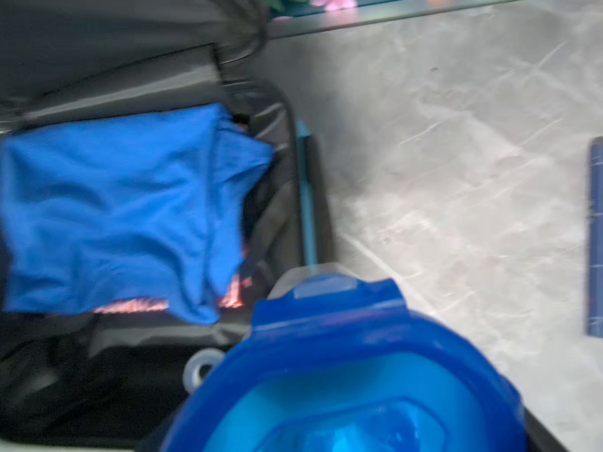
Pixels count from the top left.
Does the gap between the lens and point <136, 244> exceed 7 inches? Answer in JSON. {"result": true}
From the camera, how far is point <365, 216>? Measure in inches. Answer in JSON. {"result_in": 13.8}
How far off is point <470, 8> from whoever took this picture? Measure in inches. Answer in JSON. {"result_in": 12.9}
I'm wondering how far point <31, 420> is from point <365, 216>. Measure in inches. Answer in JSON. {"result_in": 16.8}
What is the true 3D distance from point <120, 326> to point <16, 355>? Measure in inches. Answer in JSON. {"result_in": 3.8}
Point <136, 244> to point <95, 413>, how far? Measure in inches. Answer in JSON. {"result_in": 7.4}
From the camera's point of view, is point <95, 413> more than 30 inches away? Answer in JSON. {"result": false}
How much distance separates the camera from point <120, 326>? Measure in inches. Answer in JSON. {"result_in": 16.0}
